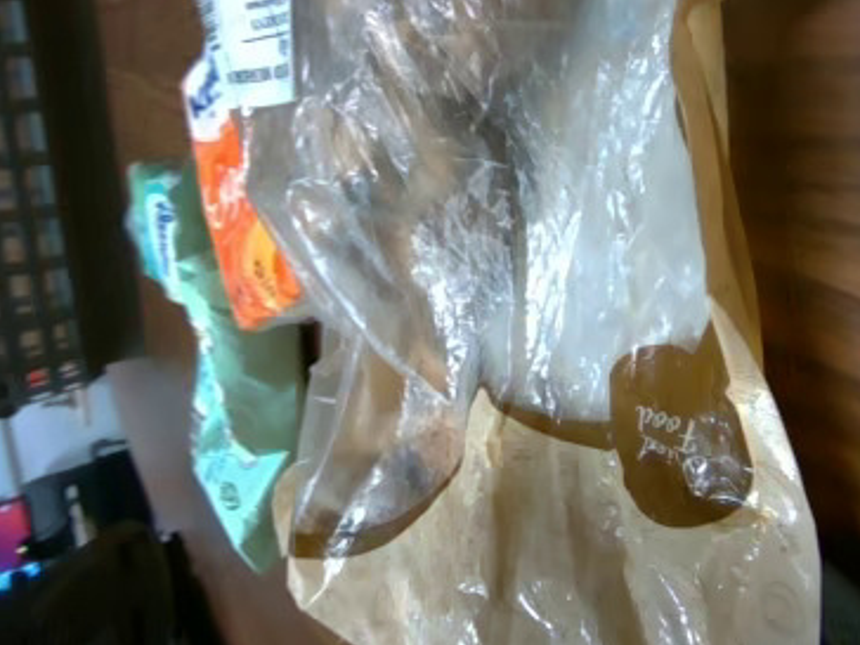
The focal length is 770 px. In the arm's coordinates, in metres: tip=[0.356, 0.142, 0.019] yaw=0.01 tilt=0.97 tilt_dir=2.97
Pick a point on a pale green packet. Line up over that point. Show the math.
Pale green packet: at (244, 402)
Spot straight below the gripper: (658, 489)
Error right in the picture ≈ -0.167 m
Error up in the picture ≈ -0.047 m (measured in the arm's xy plane; from this camera angle, the point appears above the landing spot)
Picture right, in the arm's axes = (cos(yaw), sin(yaw)) = (cos(0.01), sin(0.01)) = (1.000, 0.010)
Picture up, in the arm's axes = (-sin(yaw), cos(yaw)) = (-0.010, 1.000)
Move = error right * picture right + error up * picture up = -0.167 * (1.000, 0.010) + (-0.047) * (-0.010, 1.000) = (-0.167, -0.049) m
Goal = tip + move = (0.356, 0.142) + (-0.167, -0.049) = (0.189, 0.093) m
Length of the move = sqrt((-0.167)^2 + (-0.049)^2) = 0.174 m
Lined up to begin with (within 0.02 m)? 0.174 >= 0.02, so no
